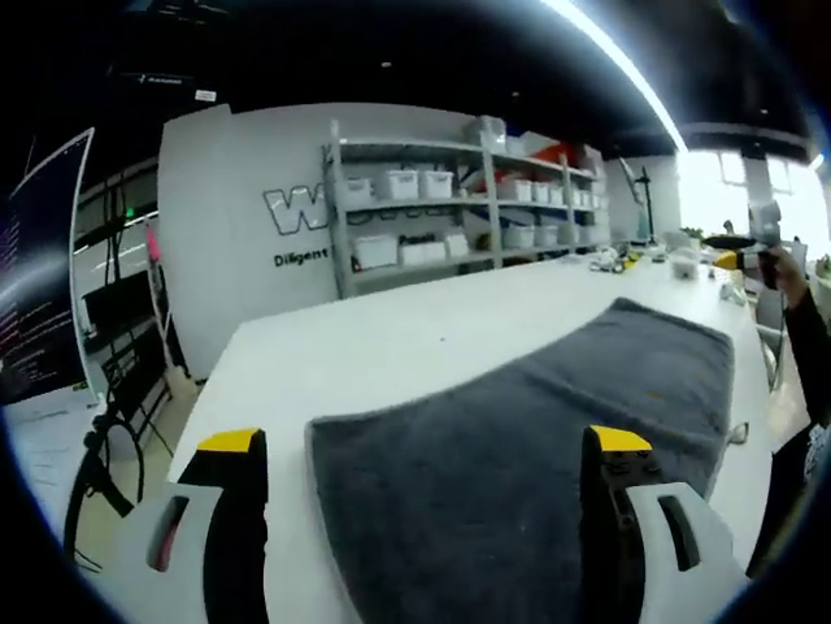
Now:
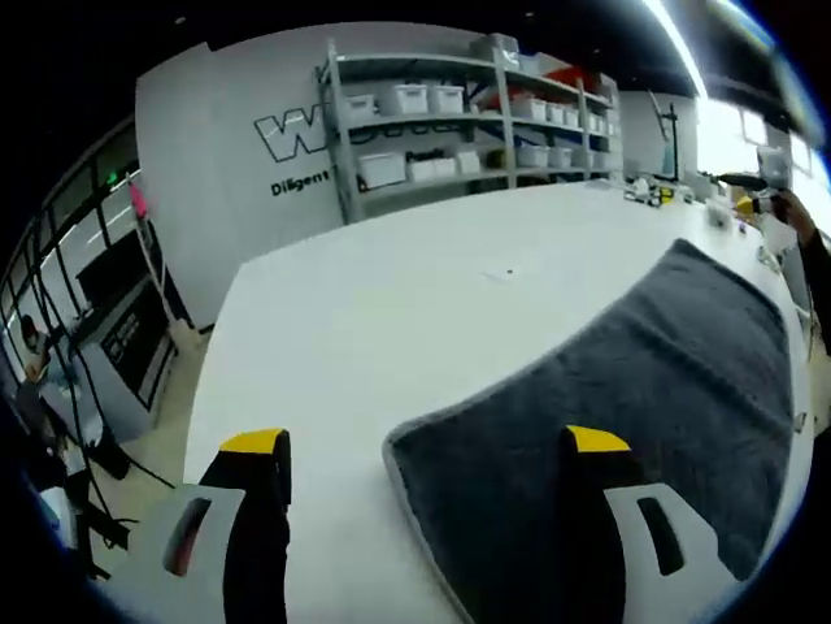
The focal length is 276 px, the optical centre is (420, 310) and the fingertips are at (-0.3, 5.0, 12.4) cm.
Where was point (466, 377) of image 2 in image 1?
[383, 402]
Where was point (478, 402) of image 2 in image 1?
[379, 414]
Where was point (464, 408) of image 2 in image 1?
[368, 417]
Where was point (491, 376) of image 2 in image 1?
[397, 400]
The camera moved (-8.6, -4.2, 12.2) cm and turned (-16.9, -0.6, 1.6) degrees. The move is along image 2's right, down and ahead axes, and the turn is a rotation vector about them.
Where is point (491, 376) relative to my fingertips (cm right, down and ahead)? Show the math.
Match in image 1: (397, 400)
Lens distortion: small
Corrected for the turn = (397, 400) rotated by (16.9, 0.6, -1.6) degrees = (402, 316)
Shift in x = 402 − 491 = -89 px
Pixels from centre = 402 − 420 = -18 px
Depth = (focal length × move right − pixels from centre × move ahead) ÷ shift = (276 × (-8.6) − (-18) × 12.2) ÷ (-89) = (-2373.6 − (-219.6)) ÷ (-89) = -2154 ÷ (-89) = 24.2 cm
Right of the camera ≈ 6.5 cm
Down from the camera ≈ 6.0 cm
From the fingertips = (right, down, depth) − fingertips = (6.5, 6.0, 24.2) − (-0.3, 5.0, 12.4) = (6.8, 1.0, 11.8) cm
Would closing now pinch that exact spot? no
